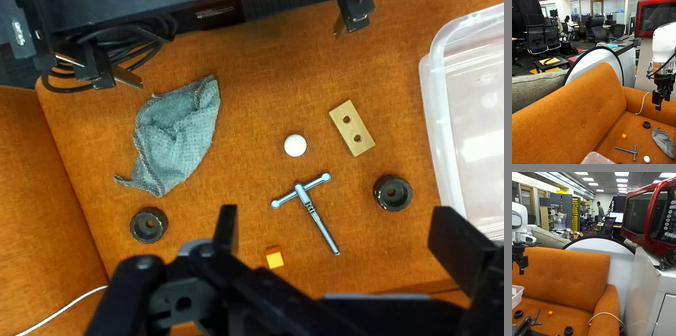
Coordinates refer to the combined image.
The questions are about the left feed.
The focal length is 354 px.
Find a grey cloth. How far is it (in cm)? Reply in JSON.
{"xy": [176, 133], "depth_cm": 56.7}
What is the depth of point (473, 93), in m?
0.55
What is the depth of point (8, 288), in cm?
54.3
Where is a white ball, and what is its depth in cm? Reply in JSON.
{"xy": [295, 144], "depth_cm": 56.2}
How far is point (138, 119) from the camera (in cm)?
57.1
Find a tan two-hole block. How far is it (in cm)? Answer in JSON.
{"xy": [352, 128], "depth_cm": 56.2}
